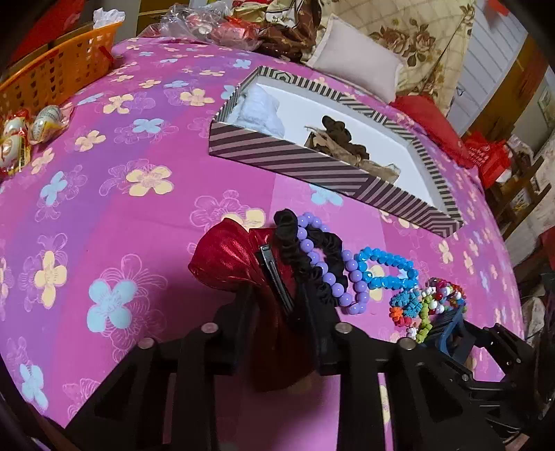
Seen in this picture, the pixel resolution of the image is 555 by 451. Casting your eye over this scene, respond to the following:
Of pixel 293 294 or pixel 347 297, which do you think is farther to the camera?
pixel 347 297

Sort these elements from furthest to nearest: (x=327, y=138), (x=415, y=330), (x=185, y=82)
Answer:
1. (x=185, y=82)
2. (x=327, y=138)
3. (x=415, y=330)

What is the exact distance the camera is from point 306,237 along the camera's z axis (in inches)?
5.85

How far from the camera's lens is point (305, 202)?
0.18m

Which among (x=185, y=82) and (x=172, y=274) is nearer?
(x=172, y=274)

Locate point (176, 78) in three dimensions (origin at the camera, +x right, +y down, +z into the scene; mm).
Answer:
(-170, -260, 258)

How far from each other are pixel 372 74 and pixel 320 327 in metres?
0.94

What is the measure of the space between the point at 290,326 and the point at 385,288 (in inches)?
3.90

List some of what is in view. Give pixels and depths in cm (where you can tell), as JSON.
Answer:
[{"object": "blue bead bracelet", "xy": [385, 271]}, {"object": "red bow hair clip", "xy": [239, 264], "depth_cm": 12.5}, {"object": "orange basket", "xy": [56, 80]}, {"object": "purple bead bracelet", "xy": [330, 277]}, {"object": "black scrunchie", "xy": [319, 257], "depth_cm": 14.2}]

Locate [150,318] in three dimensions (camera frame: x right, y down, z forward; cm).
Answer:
(-7.4, 5.0, 10.1)

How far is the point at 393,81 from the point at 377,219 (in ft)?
2.94

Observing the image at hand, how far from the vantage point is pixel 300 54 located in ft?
2.01

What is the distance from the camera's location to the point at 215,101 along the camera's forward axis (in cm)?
23.6

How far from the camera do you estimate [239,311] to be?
0.09m

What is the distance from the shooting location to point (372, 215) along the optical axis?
0.670ft

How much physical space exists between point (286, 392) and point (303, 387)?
0.46 inches

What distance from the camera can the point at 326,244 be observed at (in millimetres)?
151

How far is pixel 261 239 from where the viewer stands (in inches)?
5.23
